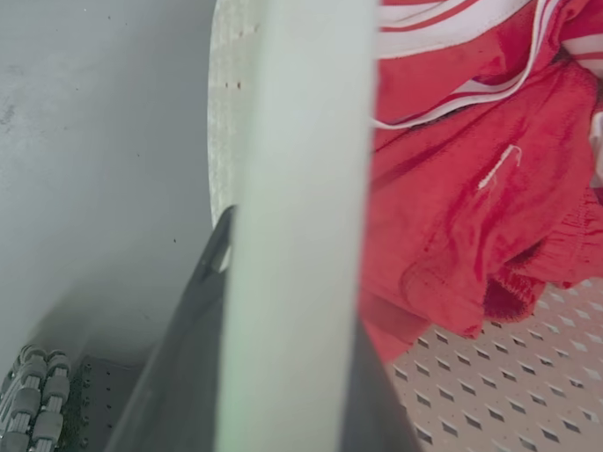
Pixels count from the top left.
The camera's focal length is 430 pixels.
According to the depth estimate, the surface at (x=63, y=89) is 35.3 centimeters from the camera.
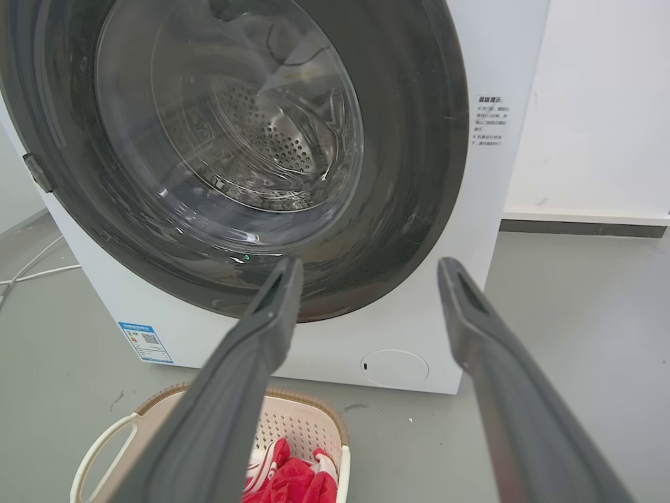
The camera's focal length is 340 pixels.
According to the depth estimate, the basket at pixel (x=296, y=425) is 51.9 centimeters from the camera.
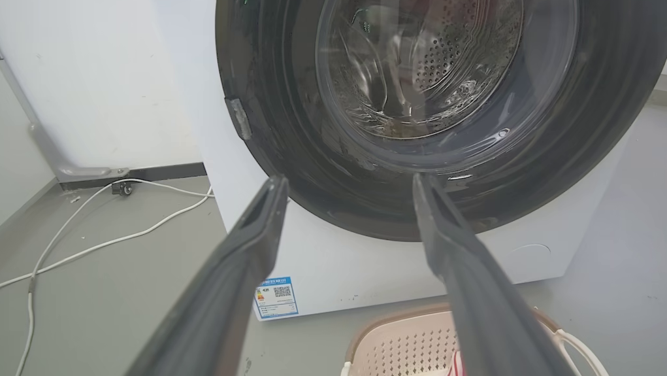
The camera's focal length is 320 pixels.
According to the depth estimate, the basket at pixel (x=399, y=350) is 51.3 centimeters from the camera.
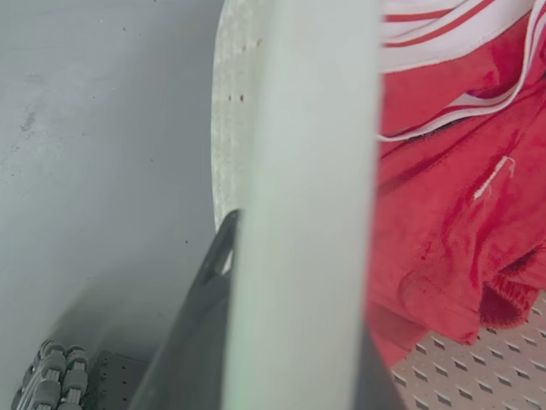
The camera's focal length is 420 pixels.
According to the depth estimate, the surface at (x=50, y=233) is 42.9 centimeters from the camera.
